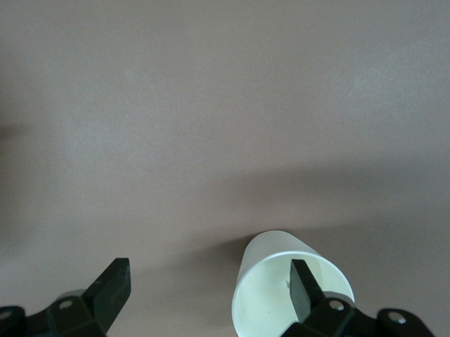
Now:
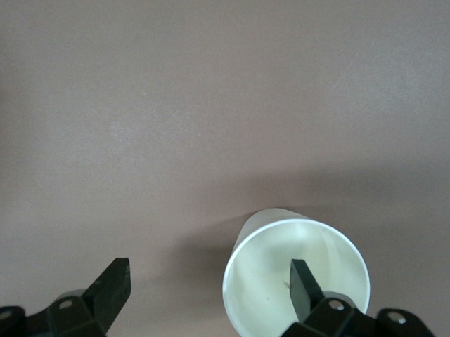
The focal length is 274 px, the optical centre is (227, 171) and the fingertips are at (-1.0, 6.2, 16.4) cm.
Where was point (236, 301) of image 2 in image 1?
[242, 316]
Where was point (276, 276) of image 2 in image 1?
[276, 286]
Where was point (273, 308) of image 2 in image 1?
[274, 320]
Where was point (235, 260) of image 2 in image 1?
[242, 278]
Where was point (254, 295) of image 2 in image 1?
[257, 309]
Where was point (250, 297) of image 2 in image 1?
[254, 311]
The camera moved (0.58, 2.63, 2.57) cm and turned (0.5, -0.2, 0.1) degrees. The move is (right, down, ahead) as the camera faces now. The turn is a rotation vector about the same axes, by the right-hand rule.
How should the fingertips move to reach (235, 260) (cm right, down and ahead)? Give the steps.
In image 1: (242, 278)
Lens distortion: small
With the camera's turn undone = (242, 278) rotated by (-0.5, 0.2, -0.1) degrees = (243, 281)
Shift in y = 281 - 260 = 21 px
Pixels from centre = 281 - 171 = 110 px
Depth = (focal length × move down - pixels from centre × move ahead) / shift = (274 × 2.63 - 110 × 2.57) / 21 = (720.62 - 282.7) / 21 = 437.92 / 21 = 20.9 cm
Right of the camera = (x - centre x) × depth / focal length = (235 - 227) × 20.9 / 274 = 0.6 cm
Down from the camera = (y - centre y) × depth / focal length = (260 - 171) × 20.9 / 274 = 6.8 cm
From the fingertips = (right, down, depth) - fingertips = (0.6, 6.8, 20.9) - (-1.0, 6.2, 16.4) = (1.6, 0.6, 4.5) cm
Between the fingers? no
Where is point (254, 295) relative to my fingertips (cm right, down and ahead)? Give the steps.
In image 1: (257, 309)
Lens distortion: small, but the shift is too small to rely on once the turn is undone
Depth ≈ 19.3 cm
Right of the camera = (x - centre x) × depth / focal length = (254 - 227) × 19.3 / 274 = 1.9 cm
Down from the camera = (y - centre y) × depth / focal length = (295 - 171) × 19.3 / 274 = 8.7 cm
From the fingertips = (right, down, depth) - fingertips = (1.9, 8.7, 19.3) - (-1.0, 6.2, 16.4) = (2.9, 2.5, 2.9) cm
Between the fingers? no
